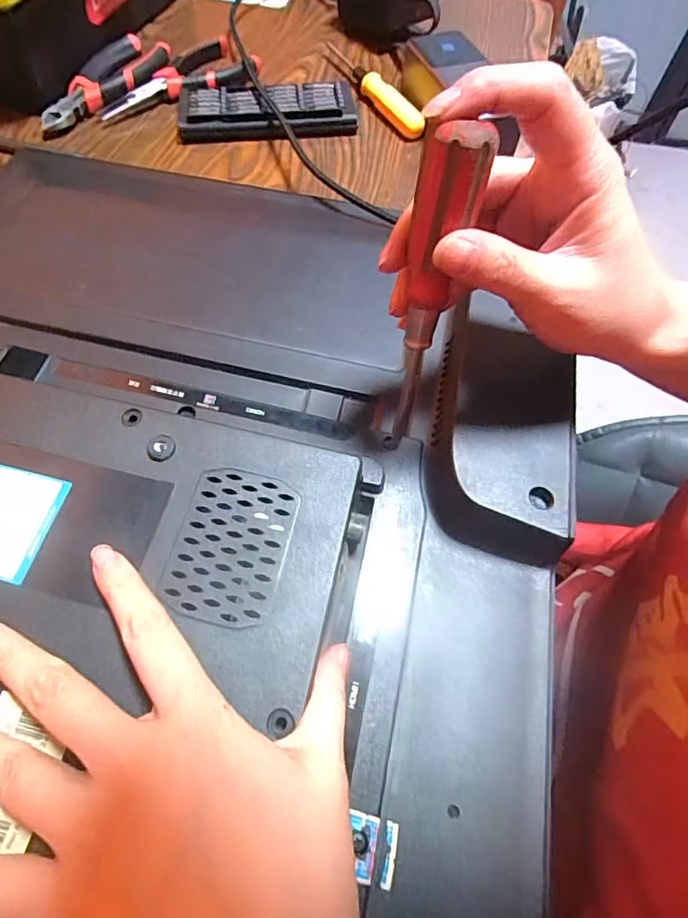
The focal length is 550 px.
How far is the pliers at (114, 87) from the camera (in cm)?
50.3
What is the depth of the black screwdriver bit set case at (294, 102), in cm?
49.5
